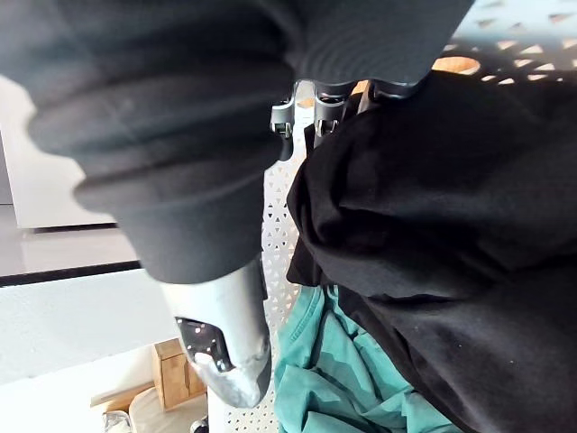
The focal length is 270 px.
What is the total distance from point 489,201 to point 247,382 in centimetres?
9.5

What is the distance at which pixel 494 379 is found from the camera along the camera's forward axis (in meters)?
0.09

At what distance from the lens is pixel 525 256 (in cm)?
8.8

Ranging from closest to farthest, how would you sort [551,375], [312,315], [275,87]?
[275,87]
[551,375]
[312,315]

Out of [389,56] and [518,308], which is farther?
[518,308]

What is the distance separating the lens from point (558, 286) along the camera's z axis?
3.24 inches

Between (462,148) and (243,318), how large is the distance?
88mm

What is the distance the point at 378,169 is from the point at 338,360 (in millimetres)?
209

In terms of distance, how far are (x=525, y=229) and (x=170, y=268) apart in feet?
0.35

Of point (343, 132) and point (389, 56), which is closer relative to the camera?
point (389, 56)

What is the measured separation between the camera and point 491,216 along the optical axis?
0.09 metres

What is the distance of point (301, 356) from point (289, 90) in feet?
0.85

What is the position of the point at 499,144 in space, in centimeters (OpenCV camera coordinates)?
(7.1, -2.6, 8.7)

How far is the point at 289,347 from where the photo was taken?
27.0 cm

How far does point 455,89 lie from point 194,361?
12.3 centimetres

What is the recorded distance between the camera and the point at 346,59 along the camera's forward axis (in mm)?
66

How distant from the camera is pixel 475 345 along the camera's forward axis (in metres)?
0.09

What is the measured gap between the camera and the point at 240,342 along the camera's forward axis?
0.08m

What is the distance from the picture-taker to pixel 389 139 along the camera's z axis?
98mm

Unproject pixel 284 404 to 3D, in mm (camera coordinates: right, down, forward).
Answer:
(4, 162, 245)

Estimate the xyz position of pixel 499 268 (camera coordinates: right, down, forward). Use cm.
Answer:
(7.2, 1.4, 8.9)

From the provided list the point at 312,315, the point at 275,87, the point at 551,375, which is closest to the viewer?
the point at 275,87

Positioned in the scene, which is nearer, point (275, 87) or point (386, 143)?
point (275, 87)
